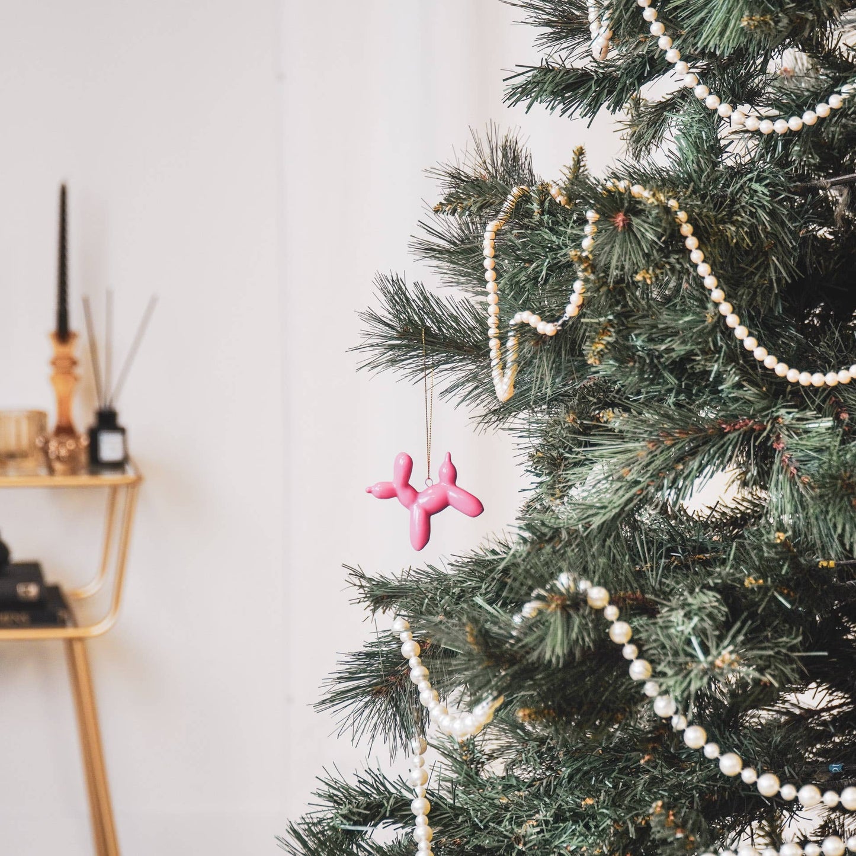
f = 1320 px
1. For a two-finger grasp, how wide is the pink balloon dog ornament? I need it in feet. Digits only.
0.3
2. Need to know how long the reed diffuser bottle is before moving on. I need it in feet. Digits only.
0.8
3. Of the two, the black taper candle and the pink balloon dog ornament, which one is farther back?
black taper candle
